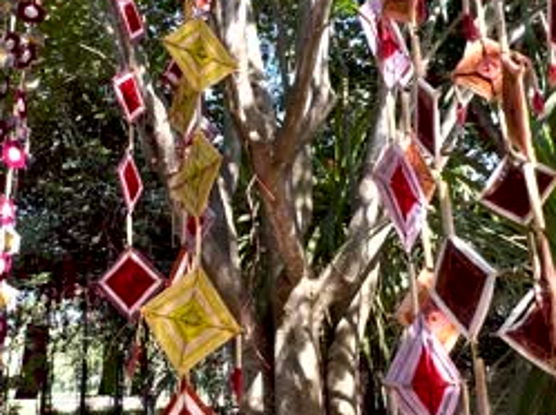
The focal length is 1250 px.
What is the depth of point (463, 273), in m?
2.01
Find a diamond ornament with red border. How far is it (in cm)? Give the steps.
Pixel: (400, 195)
Opposite edges: (389, 146), (411, 246)
Apparent size = √((411 − 389)² + (246 − 146)²) = 102 px
Actual size ≈ 17.8 cm
Depth = focal length × actual size ÷ apparent size = 1250 × 17.8 ÷ 102 = 218.1 cm
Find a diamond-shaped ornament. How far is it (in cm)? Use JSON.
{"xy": [425, 384], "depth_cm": 197.8}
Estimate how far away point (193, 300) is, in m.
2.37
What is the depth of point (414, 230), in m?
2.14
